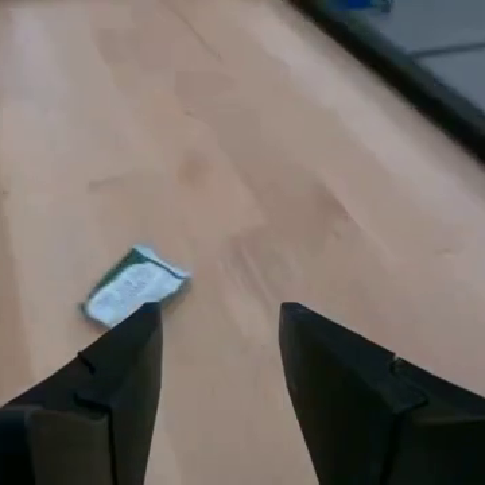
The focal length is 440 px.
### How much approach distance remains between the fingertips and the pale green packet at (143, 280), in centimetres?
9.9

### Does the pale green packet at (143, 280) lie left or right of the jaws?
left

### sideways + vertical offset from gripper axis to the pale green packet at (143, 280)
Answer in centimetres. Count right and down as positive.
-2.8, 3.6

